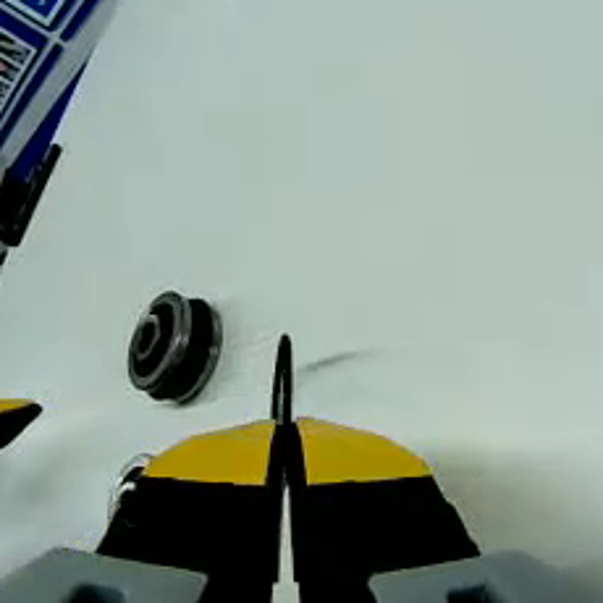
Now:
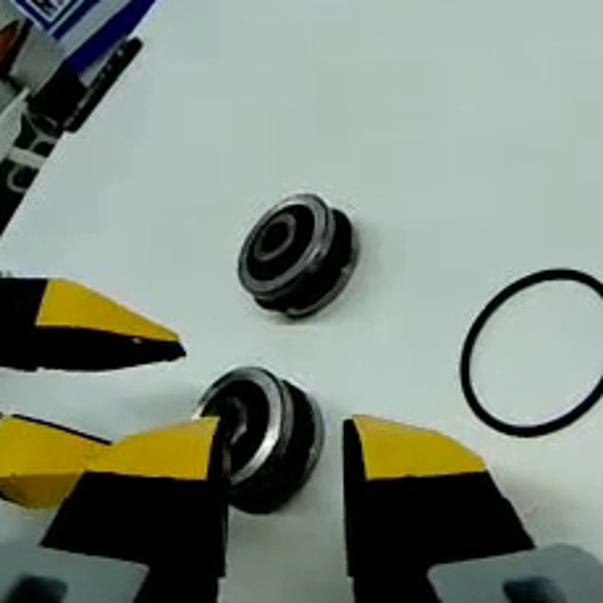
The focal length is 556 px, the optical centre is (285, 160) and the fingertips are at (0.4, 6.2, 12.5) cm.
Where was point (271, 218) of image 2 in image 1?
[144, 320]
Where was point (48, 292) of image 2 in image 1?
out of view
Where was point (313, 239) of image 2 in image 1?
[175, 333]
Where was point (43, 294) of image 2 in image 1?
out of view
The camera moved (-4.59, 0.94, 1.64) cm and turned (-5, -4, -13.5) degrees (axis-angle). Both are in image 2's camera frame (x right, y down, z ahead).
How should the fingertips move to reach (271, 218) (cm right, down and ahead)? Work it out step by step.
In image 1: (144, 320)
Lens distortion: small
Corrected for the turn = (144, 320) rotated by (5, 4, 13.5) degrees = (160, 236)
Parallax in x = 160 - 271 = -111 px
Pixels from centre = 160 - 285 = -125 px
Depth = (focal length * move right - pixels from centre * move ahead) / parallax = (556 * (-4.59) - (-125) * 1.64) / (-111) = (-2552.04 - (-205)) / (-111) = -2347.04 / (-111) = 21.1 cm
Right of the camera = (x - centre x) * depth / focal length = (271 - 285) * 21.1 / 556 = -0.5 cm
Down from the camera = (y - centre y) * depth / focal length = (218 - 160) * 21.1 / 556 = 2.2 cm
Offset = (right, down, depth) - fingertips = (-0.5, 2.2, 21.1) - (0.4, 6.2, 12.5) = (-0.9, -4.0, 8.6) cm
Between the fingers? no
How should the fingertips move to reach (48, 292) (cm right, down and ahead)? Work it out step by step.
In image 1: out of view, so can't triangulate
Estimated depth ≈ 16.4 cm
Right of the camera ≈ -7.6 cm
Down from the camera ≈ 4.3 cm
Offset = (right, down, depth) - fingertips = (-7.6, 4.3, 16.4) - (0.4, 6.2, 12.5) = (-8.0, -1.9, 3.9) cm
Between the fingers? no
